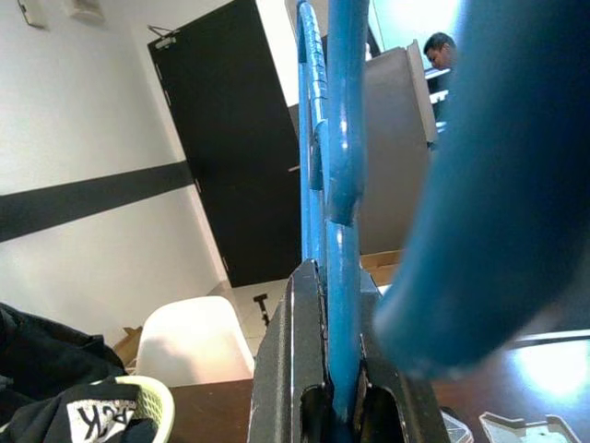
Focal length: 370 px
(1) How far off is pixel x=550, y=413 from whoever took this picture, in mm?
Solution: 402 millimeters.
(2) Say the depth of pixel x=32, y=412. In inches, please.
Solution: 18.2 inches.
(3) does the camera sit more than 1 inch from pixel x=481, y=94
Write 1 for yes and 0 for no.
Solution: 1
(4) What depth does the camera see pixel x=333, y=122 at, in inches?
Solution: 2.4 inches.
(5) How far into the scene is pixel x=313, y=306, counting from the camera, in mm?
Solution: 79 millimeters.
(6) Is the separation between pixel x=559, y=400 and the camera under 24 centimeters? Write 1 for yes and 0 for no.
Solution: 0
